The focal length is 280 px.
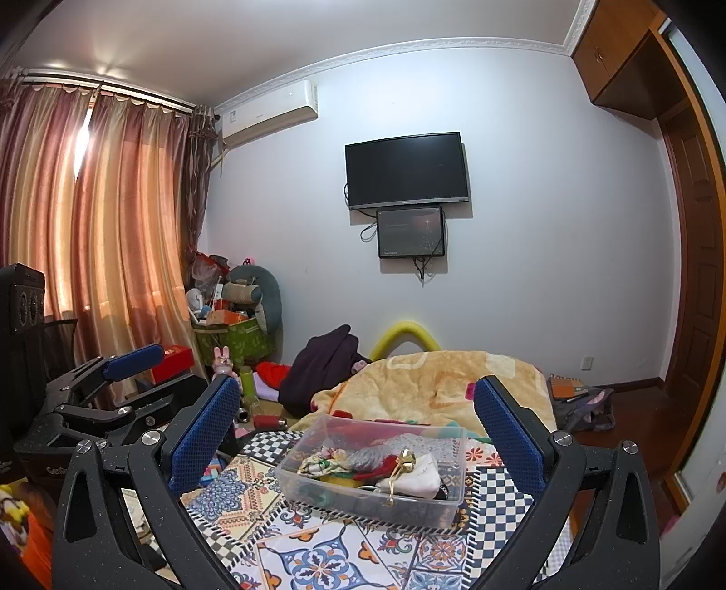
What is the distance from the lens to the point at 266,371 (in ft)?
4.317

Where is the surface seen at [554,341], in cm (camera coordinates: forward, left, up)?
(143.5, -126.0, -25.6)

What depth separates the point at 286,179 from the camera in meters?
1.853

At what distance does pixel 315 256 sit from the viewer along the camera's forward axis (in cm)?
187.6

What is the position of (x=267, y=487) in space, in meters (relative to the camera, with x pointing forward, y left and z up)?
(0.379, 0.146, -0.312)

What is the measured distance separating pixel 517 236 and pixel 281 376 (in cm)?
150.1

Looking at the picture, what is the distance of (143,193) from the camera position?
4.774ft

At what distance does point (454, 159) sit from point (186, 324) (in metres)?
2.031

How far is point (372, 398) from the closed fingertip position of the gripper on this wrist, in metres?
0.823

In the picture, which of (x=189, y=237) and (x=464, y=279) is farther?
(x=189, y=237)

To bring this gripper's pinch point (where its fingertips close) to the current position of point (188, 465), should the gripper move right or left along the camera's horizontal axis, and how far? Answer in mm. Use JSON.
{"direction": "left", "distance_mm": 54}

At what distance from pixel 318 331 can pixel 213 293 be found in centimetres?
83.4

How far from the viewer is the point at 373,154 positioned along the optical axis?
155.4 centimetres

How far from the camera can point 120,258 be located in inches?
52.61

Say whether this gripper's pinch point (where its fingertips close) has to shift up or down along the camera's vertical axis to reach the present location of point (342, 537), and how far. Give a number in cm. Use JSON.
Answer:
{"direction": "down", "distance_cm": 28.1}

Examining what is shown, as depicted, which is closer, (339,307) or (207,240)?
(339,307)

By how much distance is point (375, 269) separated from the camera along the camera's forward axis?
175.8 cm

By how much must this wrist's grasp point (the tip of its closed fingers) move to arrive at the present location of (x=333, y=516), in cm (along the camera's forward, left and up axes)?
(19.0, 3.3, -27.6)

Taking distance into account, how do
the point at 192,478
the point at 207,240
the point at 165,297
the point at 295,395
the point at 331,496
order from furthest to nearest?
1. the point at 207,240
2. the point at 165,297
3. the point at 295,395
4. the point at 331,496
5. the point at 192,478

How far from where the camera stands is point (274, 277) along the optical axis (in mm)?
1962

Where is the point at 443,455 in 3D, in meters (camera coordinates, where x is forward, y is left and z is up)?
(0.407, -0.149, -0.260)

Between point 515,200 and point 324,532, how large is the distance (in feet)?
5.695

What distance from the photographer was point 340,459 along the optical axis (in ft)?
1.246

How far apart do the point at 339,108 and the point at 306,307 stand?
144.7cm

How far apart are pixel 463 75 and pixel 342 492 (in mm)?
2141

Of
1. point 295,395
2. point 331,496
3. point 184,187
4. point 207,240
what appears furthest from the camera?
point 207,240

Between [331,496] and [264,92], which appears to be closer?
[331,496]
